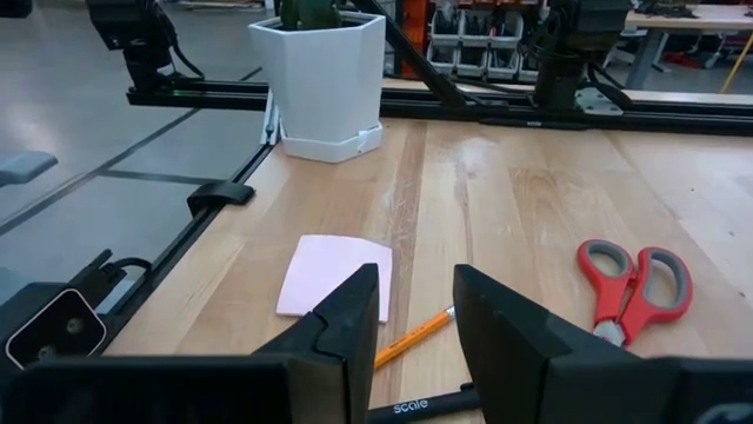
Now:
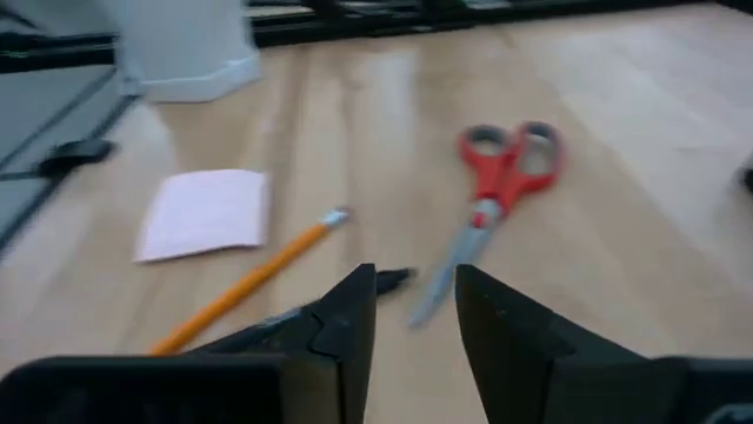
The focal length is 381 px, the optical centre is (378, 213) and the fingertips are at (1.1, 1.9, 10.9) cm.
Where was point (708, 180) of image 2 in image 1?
out of view
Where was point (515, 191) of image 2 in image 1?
[641, 321]
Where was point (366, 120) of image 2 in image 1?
[482, 211]
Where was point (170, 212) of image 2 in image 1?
[305, 271]
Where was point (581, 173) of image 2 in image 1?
[709, 313]
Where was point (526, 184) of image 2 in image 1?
[652, 316]
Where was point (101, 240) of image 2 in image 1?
[242, 285]
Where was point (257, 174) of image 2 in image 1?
[383, 248]
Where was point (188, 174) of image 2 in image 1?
[319, 236]
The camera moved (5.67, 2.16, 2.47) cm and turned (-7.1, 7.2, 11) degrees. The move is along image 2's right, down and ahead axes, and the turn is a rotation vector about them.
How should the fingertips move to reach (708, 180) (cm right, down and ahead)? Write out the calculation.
In image 1: out of view, so can't triangulate
Depth ~ 24.8 cm
Right of the camera ~ 21.8 cm
Down from the camera ~ -2.2 cm
From the fingertips = (right, down, depth) - fingertips = (21.8, -2.2, 24.8) - (1.1, 1.9, 10.9) = (20.7, -4.1, 13.9) cm
Between the fingers? no
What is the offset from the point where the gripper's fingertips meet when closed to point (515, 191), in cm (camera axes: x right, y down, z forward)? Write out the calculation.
In image 1: (641, 321)
Lens distortion: small
Corrected for the turn = (641, 321) rotated by (7.1, -7.2, -11) degrees = (582, 223)
Parallax in x = 582 - 515 = 67 px
Pixels from centre = 582 - 378 = 204 px
Depth = (focal length * move right - pixels from centre * move ahead) / parallax = (381 * 5.67 - 204 * 2.47) / 67 = (2160.27 - 503.88) / 67 = 1656.39 / 67 = 24.7 cm
Right of the camera = (x - centre x) * depth / focal length = (515 - 378) * 24.7 / 381 = 8.9 cm
Down from the camera = (y - centre y) * depth / focal length = (191 - 213) * 24.7 / 381 = -1.4 cm
From the fingertips = (right, down, depth) - fingertips = (8.9, -1.4, 24.7) - (1.1, 1.9, 10.9) = (7.8, -3.3, 13.8) cm
Between the fingers? no
